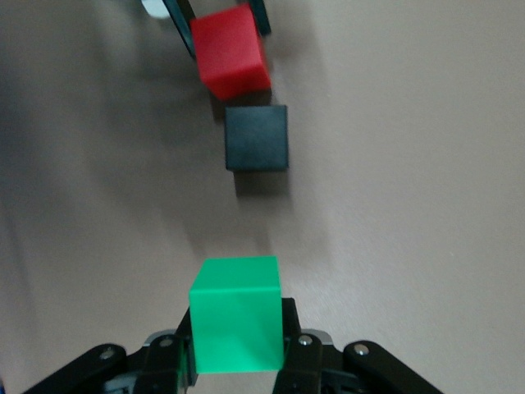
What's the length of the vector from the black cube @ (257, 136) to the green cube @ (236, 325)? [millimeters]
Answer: They're about 89 mm apart.
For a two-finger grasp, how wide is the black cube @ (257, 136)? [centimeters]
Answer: 3.1 cm or so.
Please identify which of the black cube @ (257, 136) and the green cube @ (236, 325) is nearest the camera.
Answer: The green cube sits closer.
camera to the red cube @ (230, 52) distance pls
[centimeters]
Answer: I'd say 17.1 cm.
